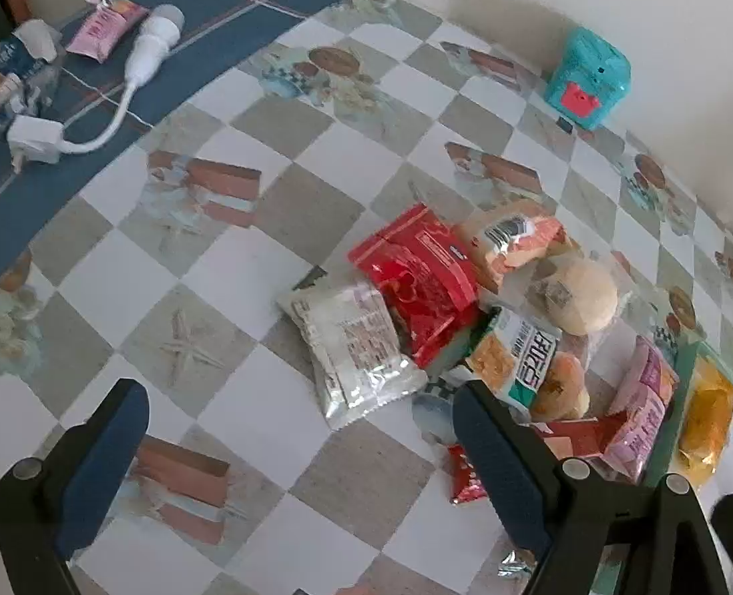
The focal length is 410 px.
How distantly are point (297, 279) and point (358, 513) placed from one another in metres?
0.15

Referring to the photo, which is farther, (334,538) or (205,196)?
(205,196)

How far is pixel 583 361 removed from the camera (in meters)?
0.28

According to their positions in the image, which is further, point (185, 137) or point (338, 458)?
point (185, 137)

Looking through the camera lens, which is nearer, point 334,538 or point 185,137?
point 334,538

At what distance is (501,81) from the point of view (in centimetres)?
39.6

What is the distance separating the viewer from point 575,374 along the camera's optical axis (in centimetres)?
23.5

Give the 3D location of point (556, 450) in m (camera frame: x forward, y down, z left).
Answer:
(0.206, 0.087, -0.111)

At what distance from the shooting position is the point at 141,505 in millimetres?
187

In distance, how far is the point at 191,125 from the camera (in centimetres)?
29.0

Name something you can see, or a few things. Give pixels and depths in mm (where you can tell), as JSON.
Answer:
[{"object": "clear white packet", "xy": [353, 347]}, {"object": "red bag", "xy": [416, 281], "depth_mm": 241}]

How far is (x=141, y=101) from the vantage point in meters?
0.29

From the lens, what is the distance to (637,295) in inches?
12.65

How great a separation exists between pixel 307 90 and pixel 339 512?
0.33 metres

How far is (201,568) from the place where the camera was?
0.18 meters

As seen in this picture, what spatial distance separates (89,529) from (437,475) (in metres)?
0.21

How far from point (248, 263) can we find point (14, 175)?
0.23 m

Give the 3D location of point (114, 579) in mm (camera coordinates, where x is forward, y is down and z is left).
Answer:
(163, 170, 136)
